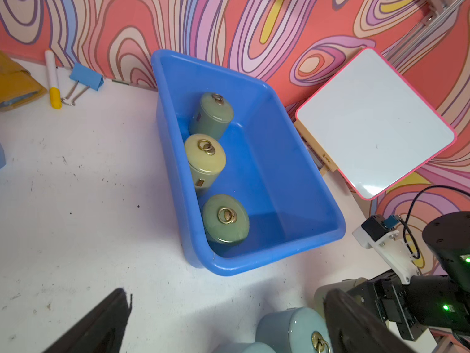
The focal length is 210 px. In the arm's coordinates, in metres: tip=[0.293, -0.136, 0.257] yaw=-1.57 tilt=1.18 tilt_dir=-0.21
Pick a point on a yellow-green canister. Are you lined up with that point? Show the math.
Yellow-green canister: at (213, 117)
Where the gripper would land, going straight down: (139, 337)
Gap right in the image ≈ 0.046 m
Gap up in the image ≈ 0.345 m
Image right, in the arm's axes = (cos(yaw), sin(yaw)) = (cos(-1.57), sin(-1.57)) = (0.001, -1.000)
Image up, in the arm's axes = (-sin(yaw), cos(yaw)) = (1.000, 0.001)
Move = gap right · image right + gap up · image up = 0.046 · (0.001, -1.000) + 0.345 · (1.000, 0.001) = (0.345, -0.046) m
Target = tip + move = (0.293, -0.136) + (0.345, -0.046) = (0.638, -0.182) m
Distance to move = √(0.345² + (-0.046)²) = 0.348 m
Lined up (within 0.02 m)? 0.348 ≥ 0.02, so no
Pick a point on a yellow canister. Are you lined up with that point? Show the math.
Yellow canister: at (205, 153)
Where the gripper would land, going straight down: (139, 337)
Gap right in the image ≈ 0.031 m
Gap up in the image ≈ 0.232 m
Image right, in the arm's axes = (cos(yaw), sin(yaw)) = (cos(-1.57), sin(-1.57)) = (0.001, -1.000)
Image up, in the arm's axes = (-sin(yaw), cos(yaw)) = (1.000, 0.001)
Move = gap right · image right + gap up · image up = 0.031 · (0.001, -1.000) + 0.232 · (1.000, 0.001) = (0.232, -0.031) m
Target = tip + move = (0.293, -0.136) + (0.232, -0.031) = (0.525, -0.167) m
Distance to move = √(0.232² + (-0.031)²) = 0.234 m
Lined up (within 0.02 m)? 0.234 ≥ 0.02, so no
